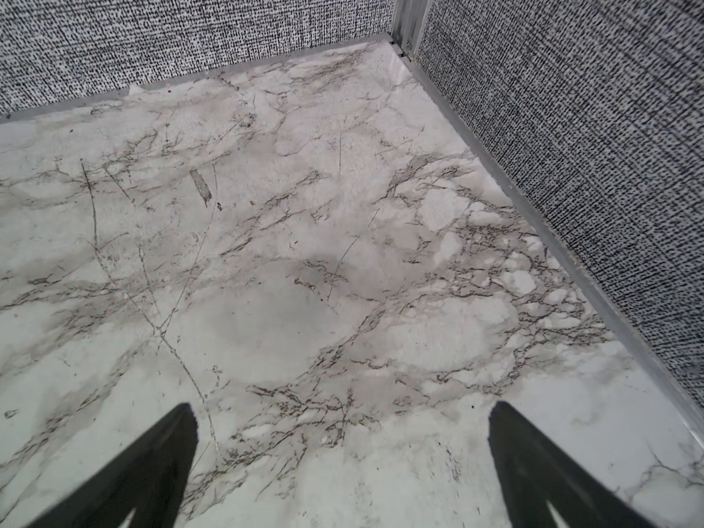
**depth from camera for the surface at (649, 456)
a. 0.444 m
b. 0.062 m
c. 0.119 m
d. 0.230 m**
d. 0.230 m

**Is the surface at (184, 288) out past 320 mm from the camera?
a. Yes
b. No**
b. No

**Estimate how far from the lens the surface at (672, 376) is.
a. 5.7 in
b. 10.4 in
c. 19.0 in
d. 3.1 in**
b. 10.4 in

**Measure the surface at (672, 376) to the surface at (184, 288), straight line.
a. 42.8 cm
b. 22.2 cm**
a. 42.8 cm

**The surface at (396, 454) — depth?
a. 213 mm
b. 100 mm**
a. 213 mm

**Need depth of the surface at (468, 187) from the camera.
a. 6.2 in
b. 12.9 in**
b. 12.9 in

